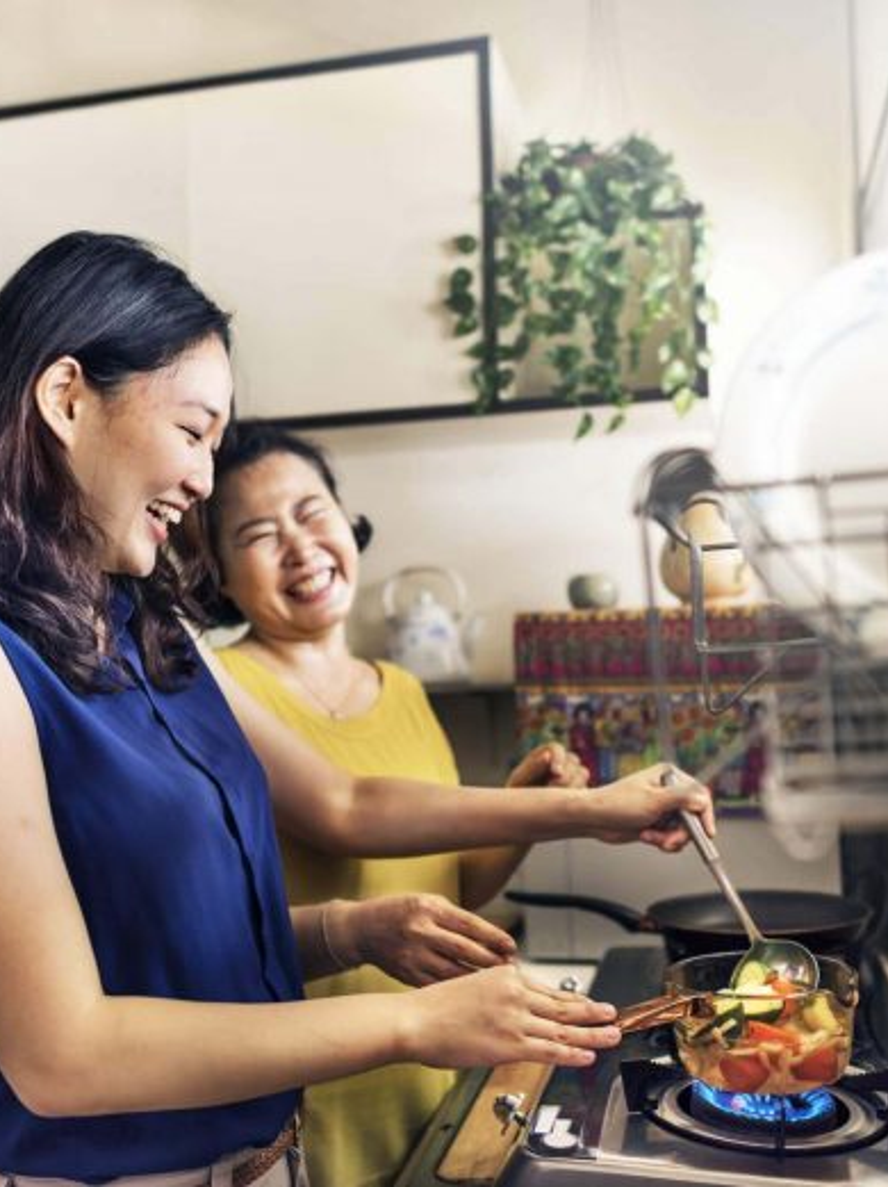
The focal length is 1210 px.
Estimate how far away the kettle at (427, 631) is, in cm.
217.4
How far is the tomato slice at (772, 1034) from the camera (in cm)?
91.8
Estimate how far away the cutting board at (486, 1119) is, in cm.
111.8
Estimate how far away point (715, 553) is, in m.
1.854
